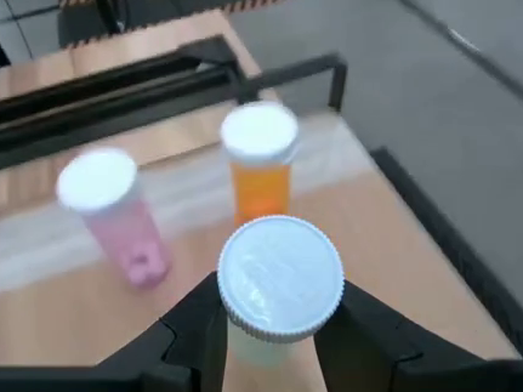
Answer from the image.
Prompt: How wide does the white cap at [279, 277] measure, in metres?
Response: roughly 0.028 m

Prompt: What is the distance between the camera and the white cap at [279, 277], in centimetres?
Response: roughly 8.7 cm

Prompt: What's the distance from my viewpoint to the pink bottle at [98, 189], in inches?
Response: roughly 4.9 in

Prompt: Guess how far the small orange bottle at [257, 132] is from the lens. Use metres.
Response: roughly 0.131 m

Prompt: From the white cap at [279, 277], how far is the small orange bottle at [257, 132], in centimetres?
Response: roughly 6.1 cm

